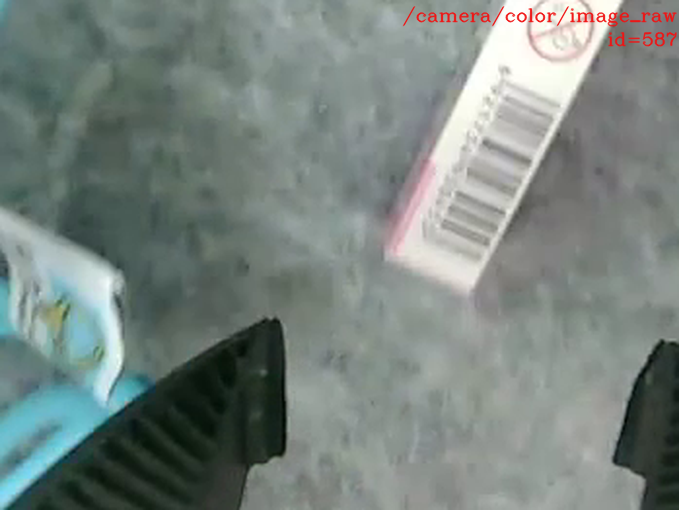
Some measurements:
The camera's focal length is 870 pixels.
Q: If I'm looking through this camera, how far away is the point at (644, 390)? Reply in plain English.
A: It's 116 mm away.
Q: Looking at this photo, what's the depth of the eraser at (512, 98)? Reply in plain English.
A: 139 mm or so.
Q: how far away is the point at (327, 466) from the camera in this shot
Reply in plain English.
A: It's roughly 176 mm from the lens.
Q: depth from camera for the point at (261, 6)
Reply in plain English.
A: It's 152 mm away.
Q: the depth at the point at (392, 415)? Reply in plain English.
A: Around 173 mm.
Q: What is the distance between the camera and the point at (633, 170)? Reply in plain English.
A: The depth is 158 mm.
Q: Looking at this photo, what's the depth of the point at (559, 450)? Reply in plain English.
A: The camera is 173 mm from the point at (559, 450).
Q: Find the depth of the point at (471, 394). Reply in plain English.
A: Roughly 171 mm.
